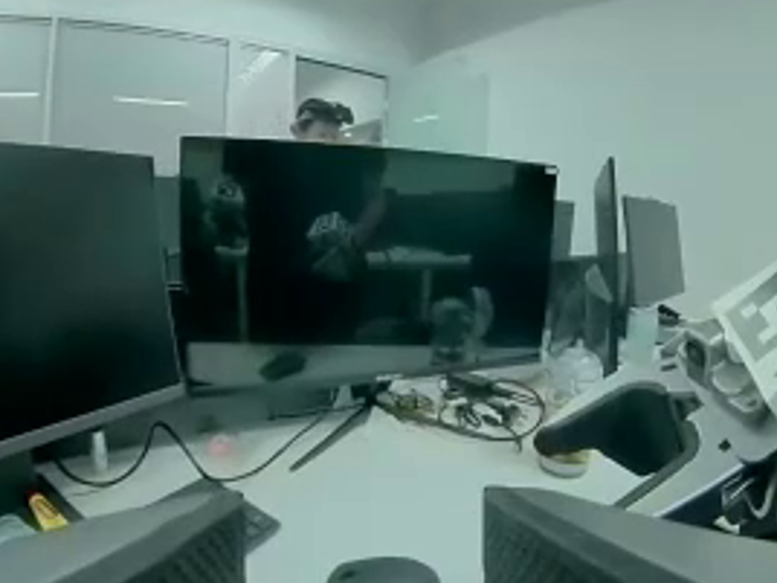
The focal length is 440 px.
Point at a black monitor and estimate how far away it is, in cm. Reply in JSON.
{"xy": [329, 262], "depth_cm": 63.1}
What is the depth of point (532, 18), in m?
2.888
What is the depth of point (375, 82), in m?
3.654
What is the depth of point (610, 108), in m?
2.531
